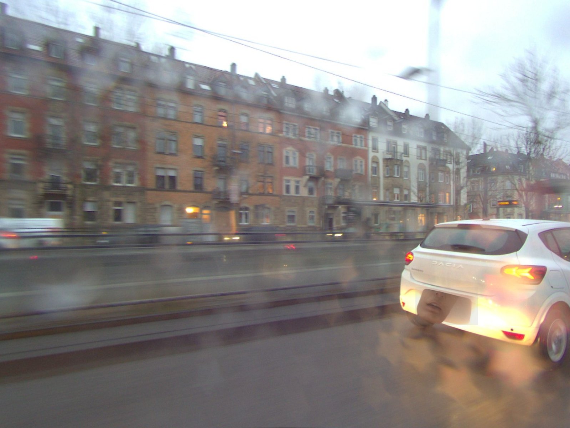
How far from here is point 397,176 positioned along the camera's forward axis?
53.3 metres

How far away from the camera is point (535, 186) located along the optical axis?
36.5 ft

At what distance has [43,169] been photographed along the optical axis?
30.5 m

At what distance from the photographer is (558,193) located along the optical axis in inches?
480

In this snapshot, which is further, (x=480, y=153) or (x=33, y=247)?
(x=480, y=153)

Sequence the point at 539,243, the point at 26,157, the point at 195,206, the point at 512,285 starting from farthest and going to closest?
1. the point at 195,206
2. the point at 26,157
3. the point at 539,243
4. the point at 512,285

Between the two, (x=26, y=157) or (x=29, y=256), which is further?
(x=26, y=157)

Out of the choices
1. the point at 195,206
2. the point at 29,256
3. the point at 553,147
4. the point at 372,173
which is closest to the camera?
the point at 29,256

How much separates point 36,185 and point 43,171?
4.36 feet

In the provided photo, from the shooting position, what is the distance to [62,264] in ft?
13.3

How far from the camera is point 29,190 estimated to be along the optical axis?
30.0m

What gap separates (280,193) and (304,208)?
3.96 meters

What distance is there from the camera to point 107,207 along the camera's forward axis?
33.1 m

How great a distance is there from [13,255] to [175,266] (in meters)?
9.92

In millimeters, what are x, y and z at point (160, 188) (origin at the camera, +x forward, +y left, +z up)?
(35537, 12593, 2492)

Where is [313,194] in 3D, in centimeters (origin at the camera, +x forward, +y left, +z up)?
(4577, -375, 246)

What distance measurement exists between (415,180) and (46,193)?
163 ft

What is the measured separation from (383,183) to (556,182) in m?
40.4

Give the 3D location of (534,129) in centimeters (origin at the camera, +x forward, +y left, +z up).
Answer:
(1112, -793, 259)

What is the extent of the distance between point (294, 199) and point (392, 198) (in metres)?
17.1

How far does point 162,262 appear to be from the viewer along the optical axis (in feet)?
15.4

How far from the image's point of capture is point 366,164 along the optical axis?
5110 cm

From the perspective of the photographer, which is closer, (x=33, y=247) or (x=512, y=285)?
(x=512, y=285)
